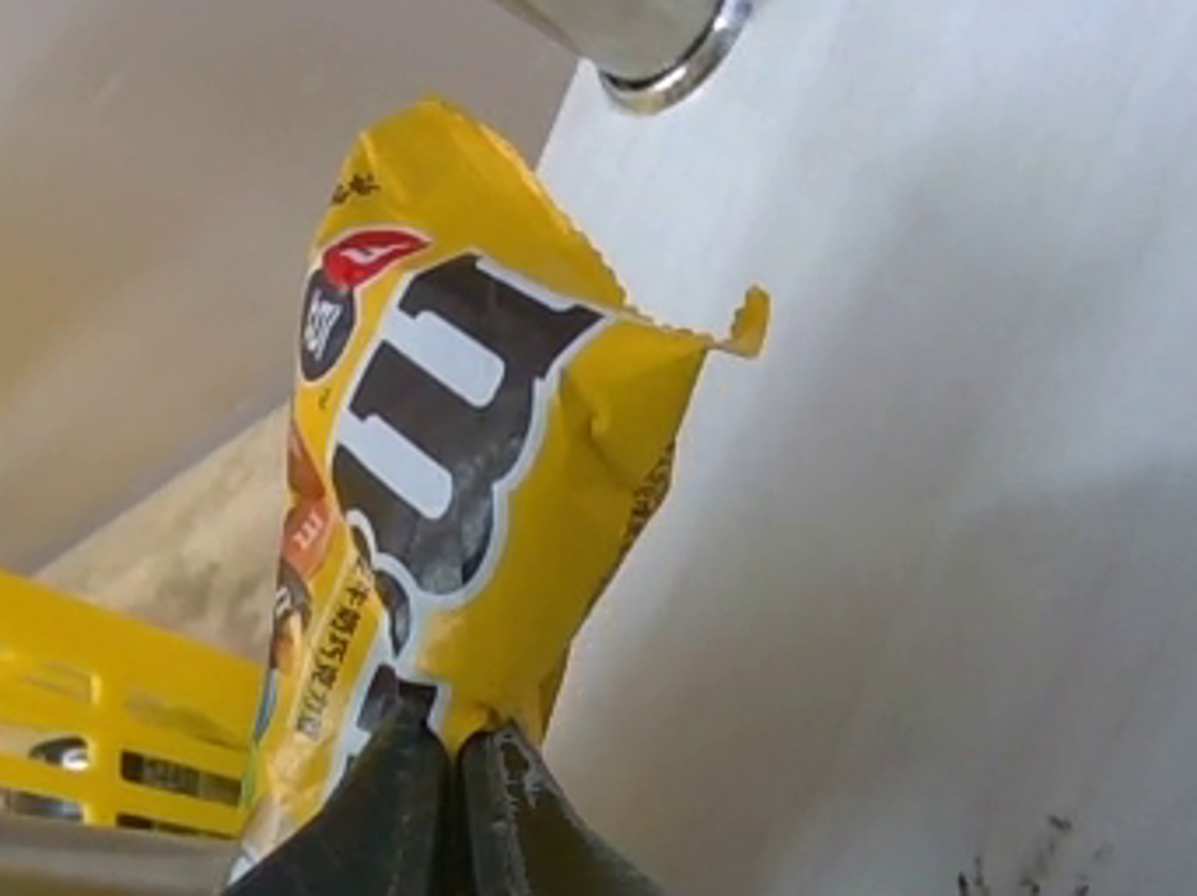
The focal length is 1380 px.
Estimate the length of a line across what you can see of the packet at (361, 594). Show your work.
Real size ≈ 7.5 cm
Opposite edges: (249, 795), (569, 224)
Apparent size = √((569 - 249)² + (795 - 224)²) = 655 px
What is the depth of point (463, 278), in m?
0.13
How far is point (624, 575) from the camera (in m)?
0.19
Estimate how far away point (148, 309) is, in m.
0.38
